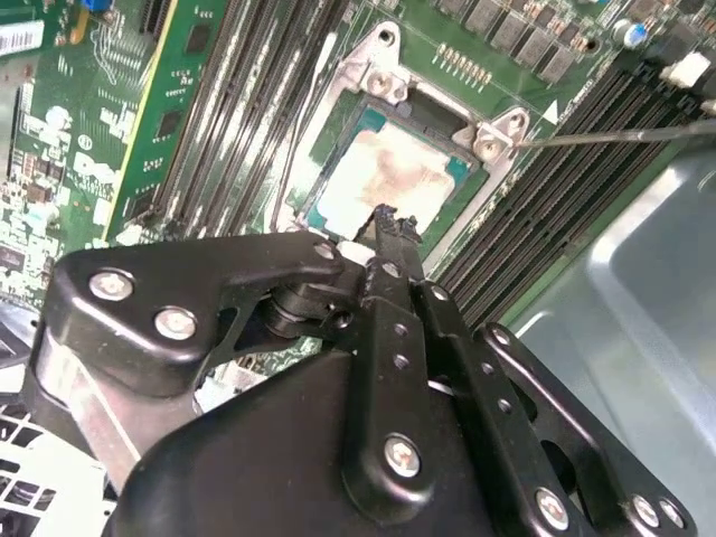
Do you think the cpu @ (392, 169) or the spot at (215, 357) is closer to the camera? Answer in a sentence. The spot at (215, 357) is nearer.
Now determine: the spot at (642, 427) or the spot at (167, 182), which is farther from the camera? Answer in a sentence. I think the spot at (167, 182).
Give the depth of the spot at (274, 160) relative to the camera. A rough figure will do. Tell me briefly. Looks like 17 cm.
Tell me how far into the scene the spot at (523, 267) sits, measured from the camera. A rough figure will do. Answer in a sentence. That's 20 cm.
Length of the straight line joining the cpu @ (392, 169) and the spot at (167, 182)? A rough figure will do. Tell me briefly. Approximately 9 cm.
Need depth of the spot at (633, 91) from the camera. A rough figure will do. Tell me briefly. About 15 cm.
